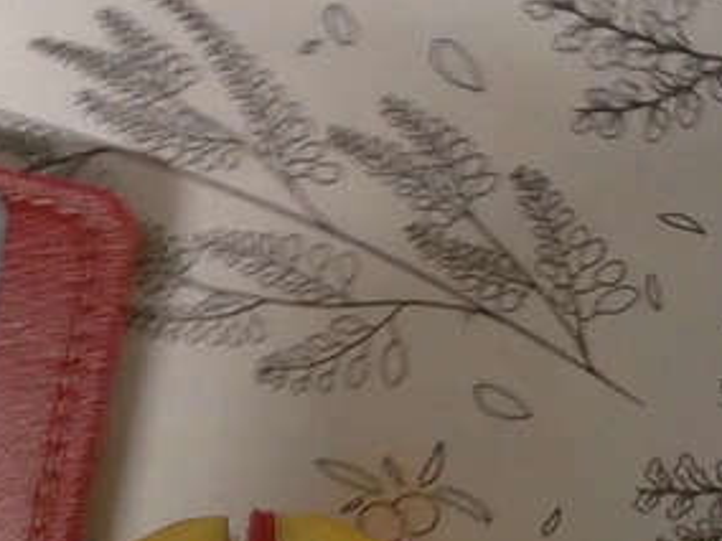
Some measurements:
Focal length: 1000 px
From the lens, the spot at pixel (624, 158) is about 11.0 cm away.
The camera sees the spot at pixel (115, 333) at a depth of 10.8 cm.
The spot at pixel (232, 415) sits 11.1 cm from the camera.
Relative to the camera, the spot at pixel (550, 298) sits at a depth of 11.1 cm.
